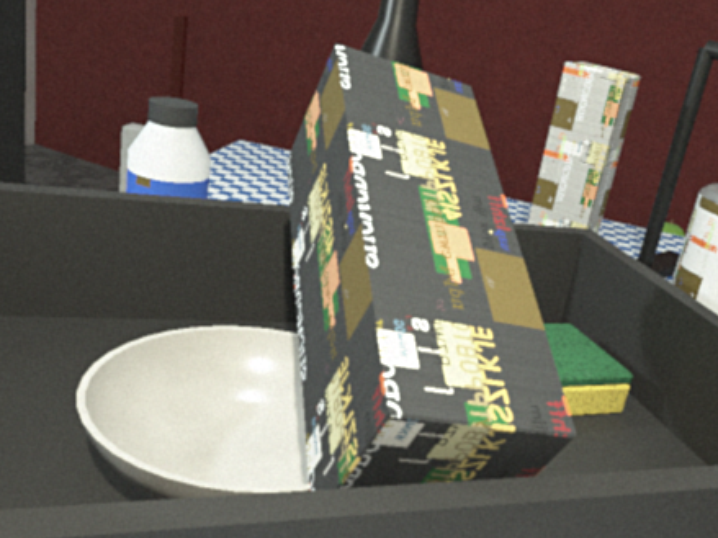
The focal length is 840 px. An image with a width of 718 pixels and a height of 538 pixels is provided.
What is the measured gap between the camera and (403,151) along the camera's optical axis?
35.1 centimetres

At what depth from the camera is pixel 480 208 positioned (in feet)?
1.130

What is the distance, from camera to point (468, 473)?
286 mm

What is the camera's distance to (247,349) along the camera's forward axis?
432mm

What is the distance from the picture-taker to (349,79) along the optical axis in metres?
0.372

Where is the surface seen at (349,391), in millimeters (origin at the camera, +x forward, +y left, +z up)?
(290, 3, -42)

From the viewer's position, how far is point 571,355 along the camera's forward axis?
486 mm

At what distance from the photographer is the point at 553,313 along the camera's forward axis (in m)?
0.588

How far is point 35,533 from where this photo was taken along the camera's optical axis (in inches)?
8.61

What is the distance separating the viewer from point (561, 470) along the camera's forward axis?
0.414 m
